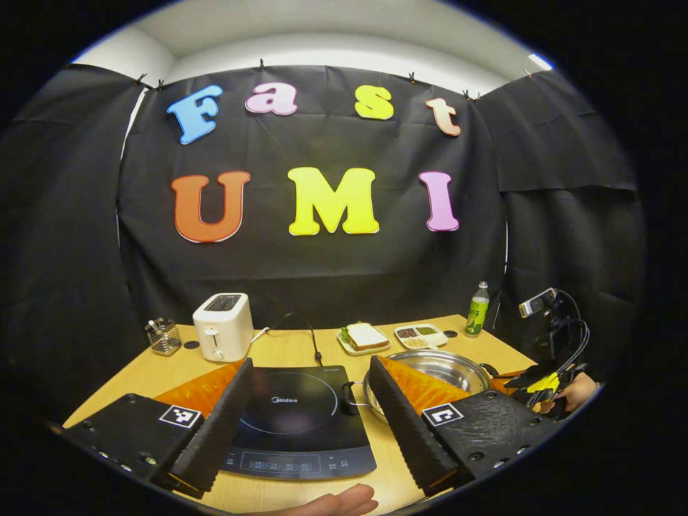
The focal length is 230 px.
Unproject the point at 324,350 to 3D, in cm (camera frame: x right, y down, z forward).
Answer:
(-4.9, 29.6, 59.5)

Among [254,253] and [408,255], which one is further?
[408,255]

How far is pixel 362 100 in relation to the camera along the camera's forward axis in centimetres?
80.9

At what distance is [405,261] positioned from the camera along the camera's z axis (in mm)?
869

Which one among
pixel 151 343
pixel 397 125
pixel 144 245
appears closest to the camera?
pixel 151 343

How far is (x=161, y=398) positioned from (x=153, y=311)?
911mm

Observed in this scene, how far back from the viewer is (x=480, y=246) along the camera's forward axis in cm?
92.6

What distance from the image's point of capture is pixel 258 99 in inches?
27.73

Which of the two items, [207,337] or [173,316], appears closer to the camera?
[207,337]

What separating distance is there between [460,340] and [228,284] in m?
0.808

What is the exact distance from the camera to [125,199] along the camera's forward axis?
57.5 cm

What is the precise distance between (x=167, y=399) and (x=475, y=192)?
1175mm

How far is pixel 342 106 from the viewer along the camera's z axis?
2.597ft

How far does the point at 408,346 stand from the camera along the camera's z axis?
0.582 meters

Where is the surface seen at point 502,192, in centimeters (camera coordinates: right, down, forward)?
(80.5, -36.7, 89.9)

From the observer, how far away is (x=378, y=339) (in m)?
0.600

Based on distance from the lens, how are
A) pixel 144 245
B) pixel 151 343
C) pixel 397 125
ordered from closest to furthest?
pixel 151 343
pixel 144 245
pixel 397 125

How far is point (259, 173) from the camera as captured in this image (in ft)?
2.437

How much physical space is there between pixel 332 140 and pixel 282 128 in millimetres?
205

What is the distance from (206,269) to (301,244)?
363mm

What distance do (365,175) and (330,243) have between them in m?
0.328

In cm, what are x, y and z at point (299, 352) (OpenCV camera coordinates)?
(-12.0, 30.4, 58.5)
